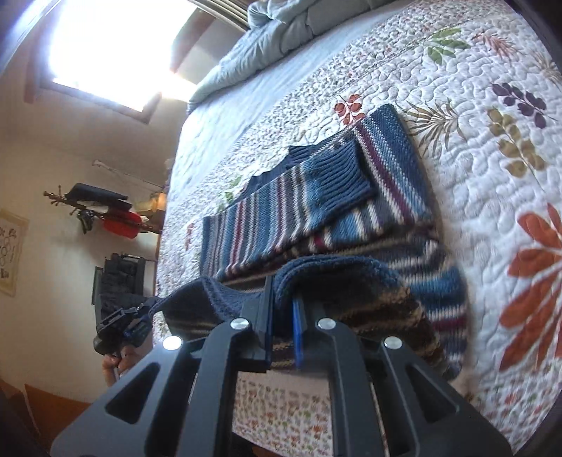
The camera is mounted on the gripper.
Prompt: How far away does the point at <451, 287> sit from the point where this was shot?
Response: 14cm, roughly.

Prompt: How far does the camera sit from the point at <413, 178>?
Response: 18cm.

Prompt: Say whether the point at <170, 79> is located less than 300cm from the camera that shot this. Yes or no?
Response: yes

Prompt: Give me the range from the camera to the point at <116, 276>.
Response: It's 166cm away.

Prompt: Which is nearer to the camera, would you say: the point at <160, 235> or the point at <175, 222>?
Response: Pretty sure it's the point at <175, 222>.

